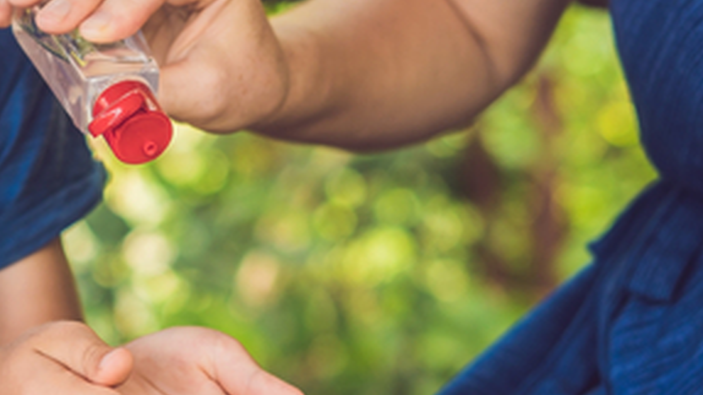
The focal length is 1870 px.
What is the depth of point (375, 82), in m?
1.053
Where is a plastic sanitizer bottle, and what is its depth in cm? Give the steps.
Position in the image: (101, 84)
Opposite edges: (25, 11), (165, 148)
Span in pixels = sqrt((165 - 25)^2 + (148 - 11)^2) = 196 px
Physical span: about 8.6 cm
Depth = focal length * physical span / span in pixels = 1870 * 8.6 / 196 = 82.1 cm
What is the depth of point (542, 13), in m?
1.109
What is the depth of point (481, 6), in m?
1.099
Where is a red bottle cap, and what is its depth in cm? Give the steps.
Position in the image: (131, 123)
Opposite edges: (106, 92), (160, 155)
Span in pixels = sqrt((160 - 106)^2 + (155 - 92)^2) = 83 px
Physical span: about 3.5 cm
Depth = focal length * physical span / span in pixels = 1870 * 3.5 / 83 = 78.9 cm
